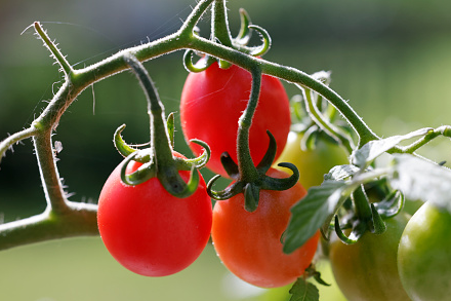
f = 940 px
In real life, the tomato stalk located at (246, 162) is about 1.5 inches long.
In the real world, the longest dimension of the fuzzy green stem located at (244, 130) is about 1.2 inches.
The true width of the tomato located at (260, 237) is 1.1 inches.
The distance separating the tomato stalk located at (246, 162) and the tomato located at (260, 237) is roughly 0.8 inches.
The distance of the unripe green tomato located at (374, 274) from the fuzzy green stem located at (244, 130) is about 2.2 inches.
